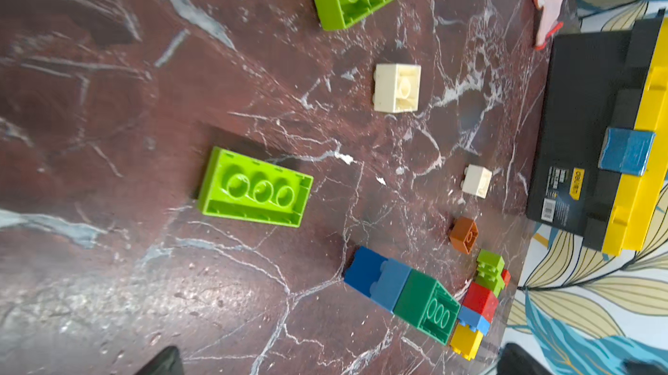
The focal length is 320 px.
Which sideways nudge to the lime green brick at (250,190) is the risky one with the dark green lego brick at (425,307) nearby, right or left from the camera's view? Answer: Right.
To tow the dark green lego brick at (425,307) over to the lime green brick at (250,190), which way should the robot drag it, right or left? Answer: Left.
